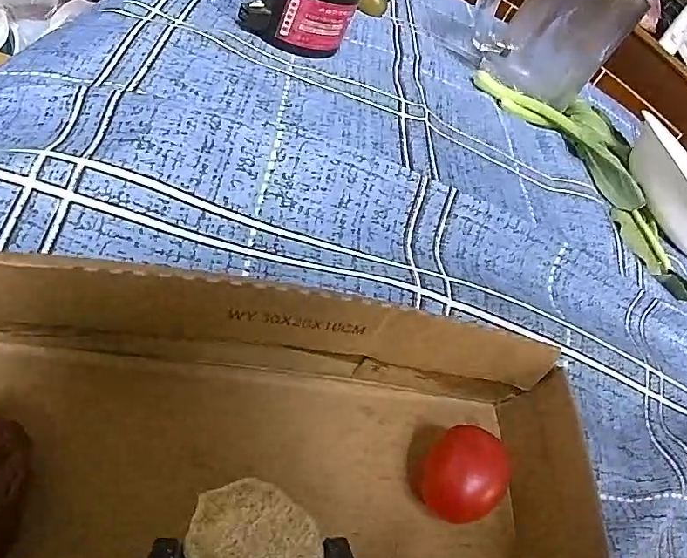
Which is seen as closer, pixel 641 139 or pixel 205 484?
pixel 205 484

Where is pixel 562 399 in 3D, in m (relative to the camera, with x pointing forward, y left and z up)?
(0.179, -0.080, -0.039)

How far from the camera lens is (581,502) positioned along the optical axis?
0.520ft

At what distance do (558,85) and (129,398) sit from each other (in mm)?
396

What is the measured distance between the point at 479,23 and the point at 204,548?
402 millimetres

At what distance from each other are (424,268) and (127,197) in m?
0.125

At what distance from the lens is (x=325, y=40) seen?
31.2 cm

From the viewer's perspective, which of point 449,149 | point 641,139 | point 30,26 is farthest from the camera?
point 30,26

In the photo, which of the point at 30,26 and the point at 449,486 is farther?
the point at 30,26

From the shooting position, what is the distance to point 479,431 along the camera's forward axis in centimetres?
16.0

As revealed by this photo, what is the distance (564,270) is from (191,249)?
0.194 m

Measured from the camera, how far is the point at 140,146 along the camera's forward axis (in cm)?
19.4

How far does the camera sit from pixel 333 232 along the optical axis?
0.223m

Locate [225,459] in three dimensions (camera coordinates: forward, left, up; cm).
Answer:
(14.4, 3.3, -5.1)

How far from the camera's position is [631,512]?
7.76 inches

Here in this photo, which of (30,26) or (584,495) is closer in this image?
(584,495)

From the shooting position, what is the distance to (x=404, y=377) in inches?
7.11

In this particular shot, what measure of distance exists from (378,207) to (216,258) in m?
0.080

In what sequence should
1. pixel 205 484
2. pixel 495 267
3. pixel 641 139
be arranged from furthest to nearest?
pixel 641 139, pixel 495 267, pixel 205 484

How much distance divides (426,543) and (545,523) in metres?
0.048

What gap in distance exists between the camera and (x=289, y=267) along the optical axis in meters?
0.204

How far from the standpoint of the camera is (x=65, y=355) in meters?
0.142

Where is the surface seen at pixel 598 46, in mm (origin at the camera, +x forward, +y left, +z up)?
(359, -201, 191)
